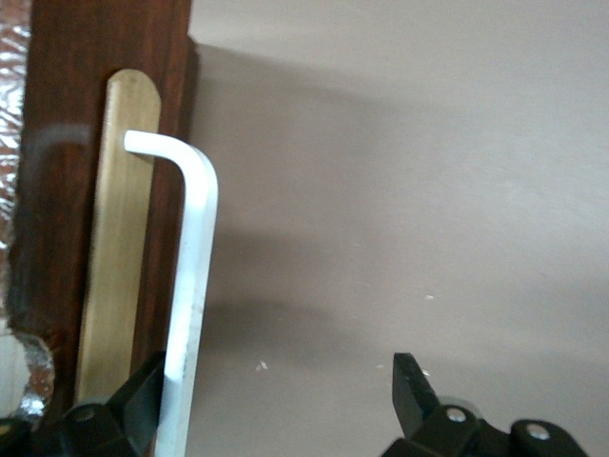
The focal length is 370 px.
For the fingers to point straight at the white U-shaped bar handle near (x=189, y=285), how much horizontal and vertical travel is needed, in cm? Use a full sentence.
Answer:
The horizontal and vertical correction to target the white U-shaped bar handle near (x=189, y=285) is 3.0 centimeters left and 4.7 centimeters up.
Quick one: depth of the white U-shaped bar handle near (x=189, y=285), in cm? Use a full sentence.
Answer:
The range from the camera to the white U-shaped bar handle near (x=189, y=285) is 12.7 centimeters.
